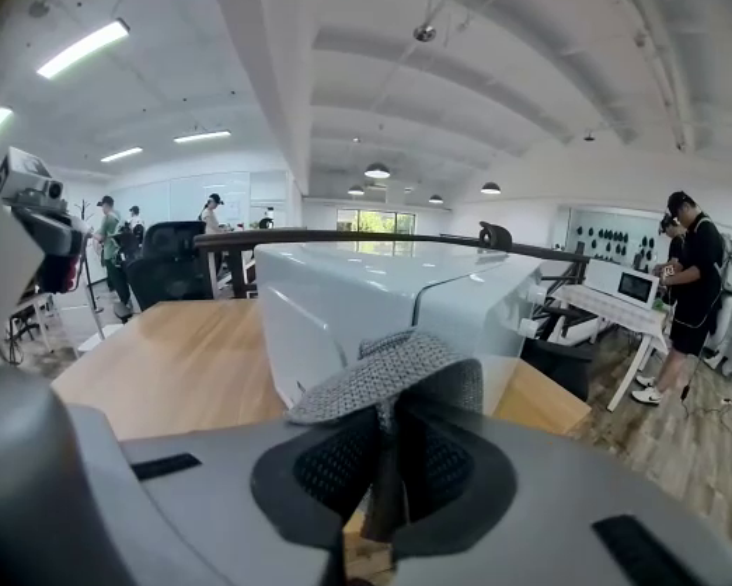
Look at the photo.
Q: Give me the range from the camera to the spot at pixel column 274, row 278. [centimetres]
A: Approximately 21 centimetres.
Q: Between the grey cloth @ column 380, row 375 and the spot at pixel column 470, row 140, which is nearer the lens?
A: The grey cloth @ column 380, row 375 is the nearer one.
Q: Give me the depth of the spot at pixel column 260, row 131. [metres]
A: Depth: 4.05 metres.
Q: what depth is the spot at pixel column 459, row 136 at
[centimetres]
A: About 408 centimetres.
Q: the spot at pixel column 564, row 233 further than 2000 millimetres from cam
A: yes
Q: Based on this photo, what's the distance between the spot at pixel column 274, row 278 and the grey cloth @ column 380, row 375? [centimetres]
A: I get 17 centimetres.
